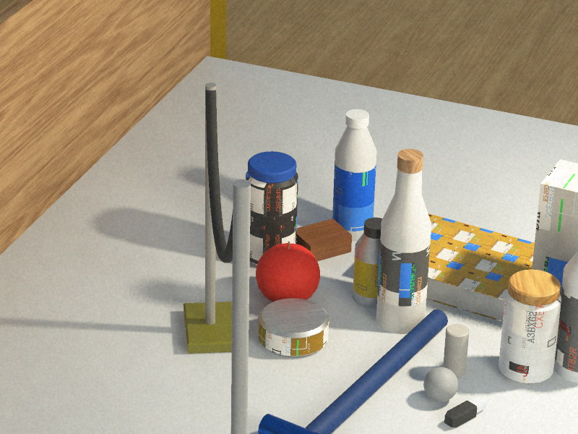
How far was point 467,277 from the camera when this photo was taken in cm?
236.4

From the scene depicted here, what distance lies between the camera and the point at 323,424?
6.894 feet

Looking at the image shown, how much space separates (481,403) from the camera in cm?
216.0

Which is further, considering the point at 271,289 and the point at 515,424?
the point at 271,289

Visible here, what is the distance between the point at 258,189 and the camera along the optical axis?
93.56 inches

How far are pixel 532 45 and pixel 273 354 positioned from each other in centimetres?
275.0

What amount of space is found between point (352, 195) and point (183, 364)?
14.49 inches

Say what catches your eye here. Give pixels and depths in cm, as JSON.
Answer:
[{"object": "jar", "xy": [272, 201], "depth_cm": 238.0}, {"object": "ball", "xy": [441, 384], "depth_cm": 216.1}]

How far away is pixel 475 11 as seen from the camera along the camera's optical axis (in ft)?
16.566

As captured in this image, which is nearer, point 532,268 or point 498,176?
point 532,268

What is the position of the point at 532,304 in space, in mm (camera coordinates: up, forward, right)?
(-100, 2162, 278)

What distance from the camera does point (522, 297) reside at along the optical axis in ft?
7.093

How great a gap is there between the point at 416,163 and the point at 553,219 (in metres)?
0.181

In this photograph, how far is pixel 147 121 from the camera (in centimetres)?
278.7

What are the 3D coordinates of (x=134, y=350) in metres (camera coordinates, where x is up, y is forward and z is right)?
(-0.159, 2.263, -0.185)

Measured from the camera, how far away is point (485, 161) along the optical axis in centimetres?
270.2

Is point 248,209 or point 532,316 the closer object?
point 248,209

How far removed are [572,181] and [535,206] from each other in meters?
0.359
